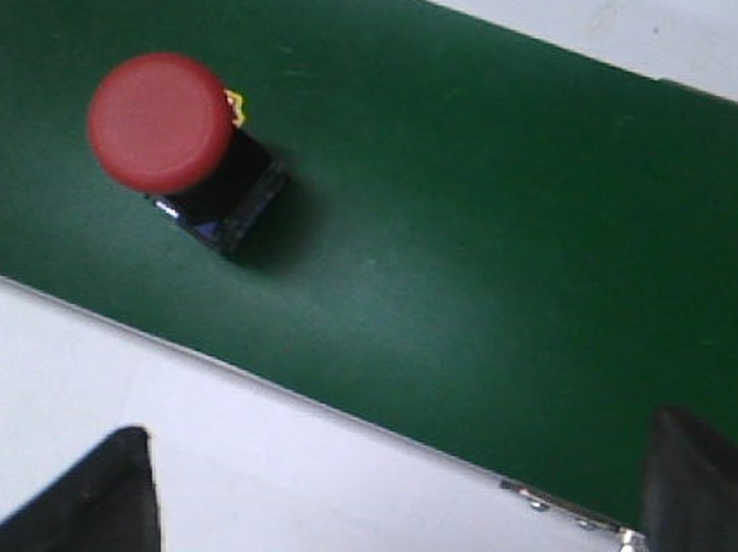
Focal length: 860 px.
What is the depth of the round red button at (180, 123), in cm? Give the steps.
Real span: about 3.7 cm
Edge pixels: (88, 123), (231, 123)
Span in pixels = 231 - 88 = 143 px
Depth = focal length * real span / span in pixels = 860 * 3.7 / 143 = 22.3 cm
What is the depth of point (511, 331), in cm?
28.4
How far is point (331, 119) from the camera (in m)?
0.302
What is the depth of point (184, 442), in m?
0.348
